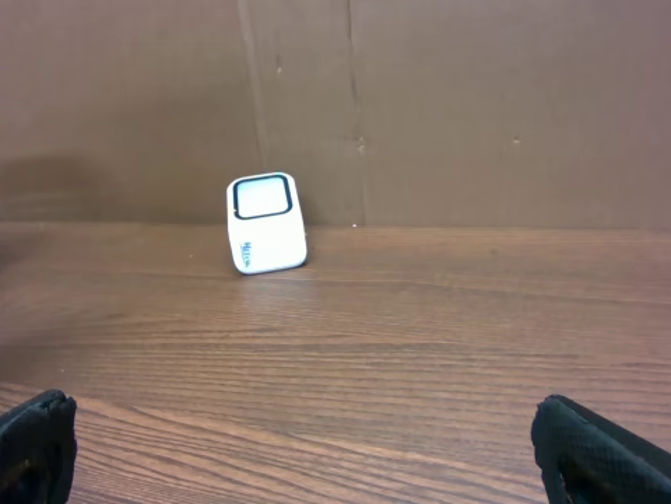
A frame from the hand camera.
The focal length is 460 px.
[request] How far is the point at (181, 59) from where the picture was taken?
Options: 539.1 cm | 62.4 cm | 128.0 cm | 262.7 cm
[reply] 62.4 cm
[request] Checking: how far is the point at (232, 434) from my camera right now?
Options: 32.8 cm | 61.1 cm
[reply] 32.8 cm
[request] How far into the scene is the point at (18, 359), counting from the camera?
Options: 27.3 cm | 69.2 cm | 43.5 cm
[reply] 43.5 cm
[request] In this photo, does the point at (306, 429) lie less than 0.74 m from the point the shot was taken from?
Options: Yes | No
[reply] Yes
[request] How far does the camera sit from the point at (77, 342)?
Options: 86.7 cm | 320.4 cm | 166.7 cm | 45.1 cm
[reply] 45.1 cm
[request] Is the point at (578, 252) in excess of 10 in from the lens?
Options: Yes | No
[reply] Yes
